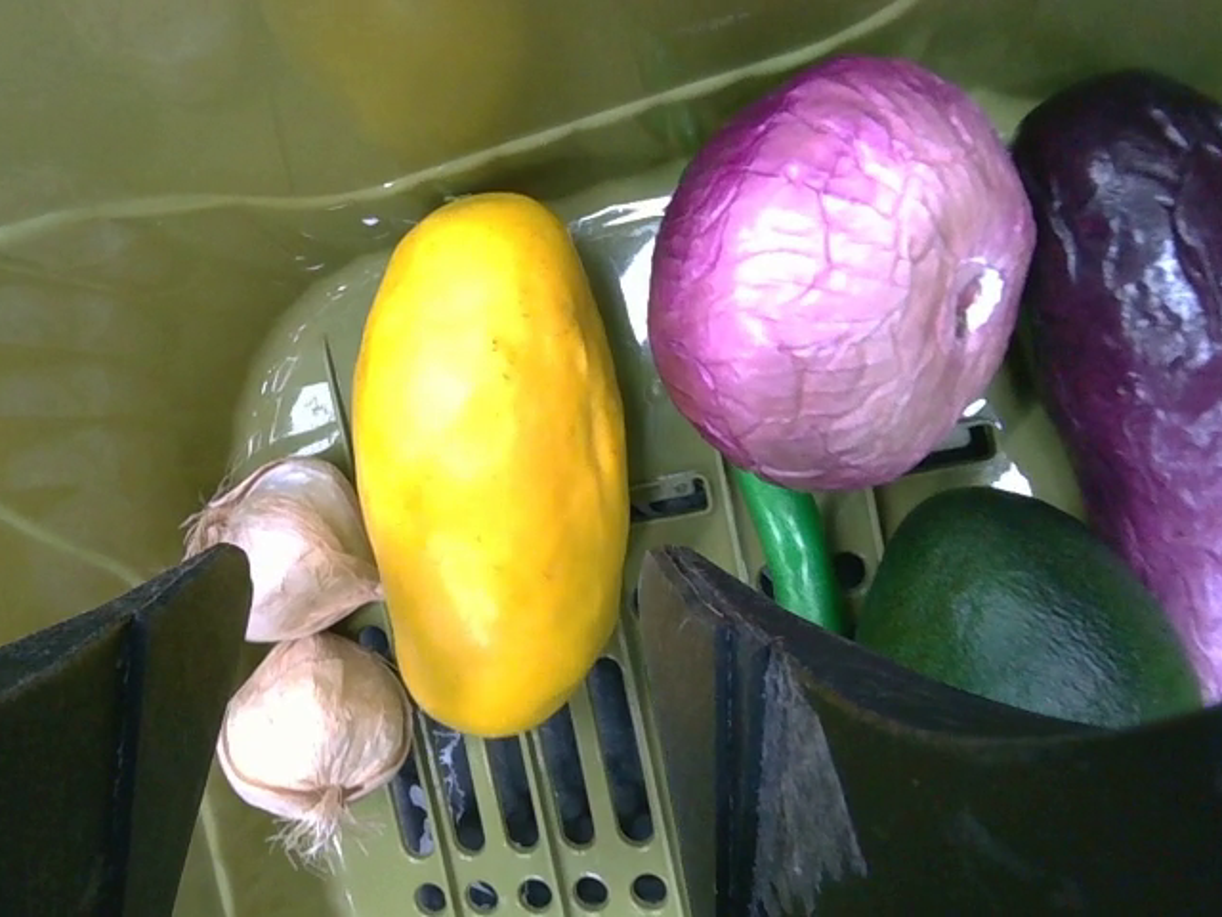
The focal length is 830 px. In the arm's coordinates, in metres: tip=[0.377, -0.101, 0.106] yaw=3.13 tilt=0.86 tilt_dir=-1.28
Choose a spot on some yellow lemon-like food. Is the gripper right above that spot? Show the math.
Yellow lemon-like food: pixel (489, 444)
Going straight down, the gripper lands at: (469, 549)
Gap right in the picture: about 0.005 m
Gap up in the picture: about 0.021 m
Picture right, in the arm's axes = (cos(yaw), sin(yaw)) = (cos(3.13), sin(3.13)) = (-1.000, 0.012)
Picture up, in the arm's axes = (-sin(yaw), cos(yaw)) = (-0.012, -1.000)
Move = gap right * picture right + gap up * picture up = 0.005 * (-1.000, 0.012) + 0.021 * (-0.012, -1.000) = (-0.005, -0.021) m
New position = tip + move = (0.377, -0.101) + (-0.005, -0.021) = (0.372, -0.122) m
Distance to move = sqrt((-0.005)^2 + (-0.021)^2) = 0.022 m
Lined up (within 0.02 m)? 0.022 >= 0.02, so no
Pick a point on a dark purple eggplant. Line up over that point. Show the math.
Dark purple eggplant: pixel (1158, 306)
Going straight down, the gripper lands at: (469, 549)
Gap right in the picture: about 0.118 m
Gap up in the picture: about 0.044 m
Picture right, in the arm's axes = (cos(yaw), sin(yaw)) = (cos(3.13), sin(3.13)) = (-1.000, 0.012)
Picture up, in the arm's axes = (-sin(yaw), cos(yaw)) = (-0.012, -1.000)
Move = gap right * picture right + gap up * picture up = 0.118 * (-1.000, 0.012) + 0.044 * (-0.012, -1.000) = (-0.119, -0.043) m
New position = tip + move = (0.377, -0.101) + (-0.119, -0.043) = (0.258, -0.144) m
Distance to move = sqrt((-0.119)^2 + (-0.043)^2) = 0.127 m
Lined up before the move (within 0.02 m)? 0.127 >= 0.02, so no
